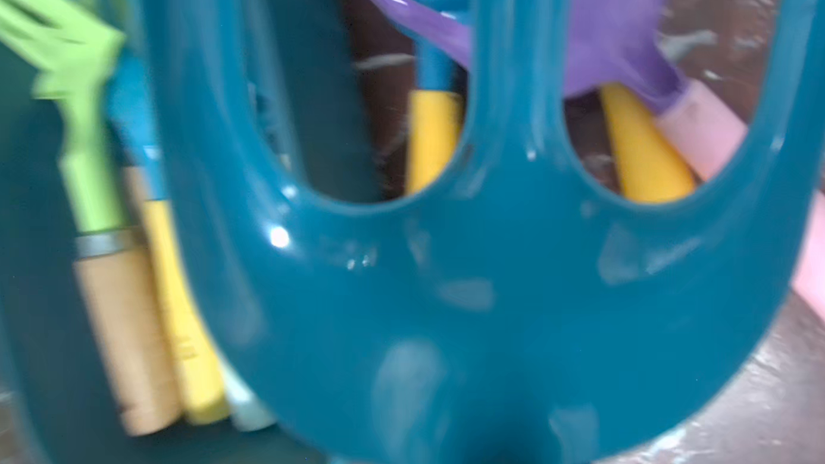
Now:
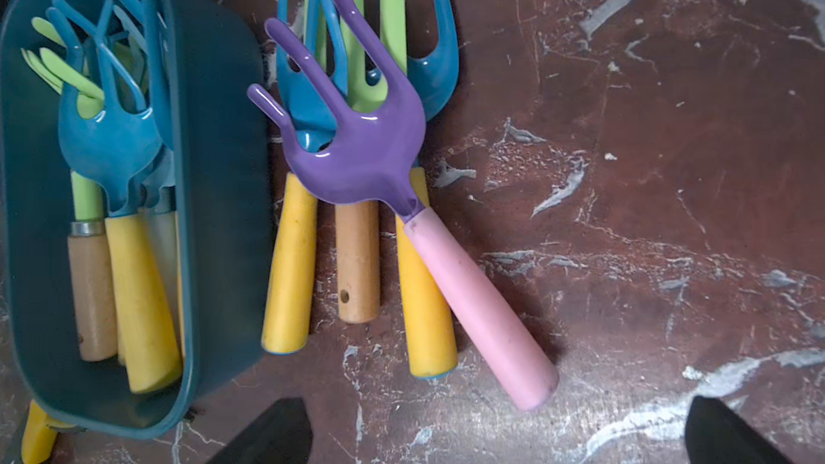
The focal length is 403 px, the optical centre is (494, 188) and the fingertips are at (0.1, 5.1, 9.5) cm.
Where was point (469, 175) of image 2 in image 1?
[703, 42]
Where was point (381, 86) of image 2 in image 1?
out of view
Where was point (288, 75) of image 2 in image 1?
out of view
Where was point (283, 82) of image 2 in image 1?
out of view
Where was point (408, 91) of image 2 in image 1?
out of view
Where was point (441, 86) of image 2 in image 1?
out of view
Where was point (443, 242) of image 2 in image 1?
[739, 126]
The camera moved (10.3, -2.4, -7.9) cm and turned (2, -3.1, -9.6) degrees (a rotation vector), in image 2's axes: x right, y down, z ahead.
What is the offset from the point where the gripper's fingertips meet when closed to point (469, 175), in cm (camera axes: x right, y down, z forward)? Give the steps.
Same point in image 1: (703, 42)
Lens distortion: small
Corrected for the turn = (703, 42) rotated by (-2, 3.1, 9.6) degrees = (750, 93)
Shift in x = 750 - 469 = 281 px
Pixels from centre = 750 - 494 = 256 px
Depth = (focal length × move right - pixels from centre × move ahead) / shift = (403 × 10.3 - 256 × (-7.9)) / 281 = (4150.9 - (-2022.4)) / 281 = 6173.3 / 281 = 22.0 cm
Right of the camera = (x - centre x) × depth / focal length = (469 - 494) × 22.0 / 403 = -1.4 cm
Down from the camera = (y - centre y) × depth / focal length = (175 - 188) × 22.0 / 403 = -0.7 cm
Offset = (right, down, depth) - fingertips = (-1.4, -0.7, 22.0) - (0.1, 5.1, 9.5) = (-1.5, -5.8, 12.5) cm
If I closed now, would that point be between the fingertips? no
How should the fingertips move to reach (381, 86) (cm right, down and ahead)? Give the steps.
Same point in image 1: out of view, so can't triangulate
Estimated depth ≈ 21.4 cm
Right of the camera ≈ -6.0 cm
Down from the camera ≈ -5.1 cm
Offset = (right, down, depth) - fingertips = (-6.0, -5.1, 21.4) - (0.1, 5.1, 9.5) = (-6.1, -10.2, 11.9) cm
If I closed now, would that point be between the fingertips? no
